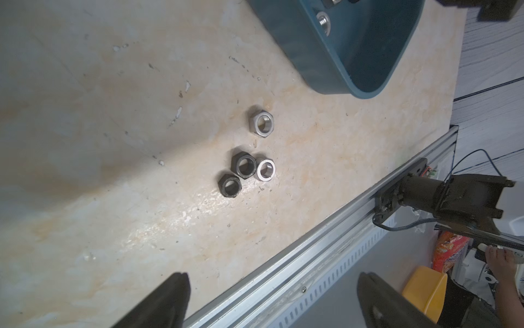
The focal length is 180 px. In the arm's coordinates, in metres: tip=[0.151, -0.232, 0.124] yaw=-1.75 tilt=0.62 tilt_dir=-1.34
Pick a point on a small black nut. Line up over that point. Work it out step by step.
Small black nut: at (230, 186)
Going straight down, the gripper lands at: (207, 203)
Gap right in the picture ≈ 0.023 m
Gap up in the picture ≈ 0.015 m
Picture right, in the arm's axes = (cos(yaw), sin(yaw)) = (cos(-1.75), sin(-1.75)) = (-0.178, -0.984)
Picture up, in the arm's axes = (-sin(yaw), cos(yaw)) = (0.984, -0.178)
Move = gap right · picture right + gap up · picture up = 0.023 · (-0.178, -0.984) + 0.015 · (0.984, -0.178) = (0.011, -0.025) m
New position = tip + move = (0.151, -0.232) + (0.011, -0.025) = (0.162, -0.257) m
Distance to move = √(0.011² + (-0.025)²) = 0.027 m
Lined up before the move (within 0.02 m)? 0.027 ≥ 0.02, so no
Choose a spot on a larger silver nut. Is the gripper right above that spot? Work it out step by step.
Larger silver nut: at (261, 121)
Going straight down, the gripper lands at: (207, 203)
Gap right in the picture ≈ 0.062 m
Gap up in the picture ≈ 0.076 m
Picture right, in the arm's axes = (cos(yaw), sin(yaw)) = (cos(-1.75), sin(-1.75)) = (-0.178, -0.984)
Picture up, in the arm's axes = (-sin(yaw), cos(yaw)) = (0.984, -0.178)
Move = gap right · picture right + gap up · picture up = 0.062 · (-0.178, -0.984) + 0.076 · (0.984, -0.178) = (0.064, -0.075) m
New position = tip + move = (0.151, -0.232) + (0.064, -0.075) = (0.215, -0.307) m
Distance to move = √(0.064² + (-0.075)²) = 0.099 m
Lined up (within 0.02 m)? 0.099 ≥ 0.02, so no
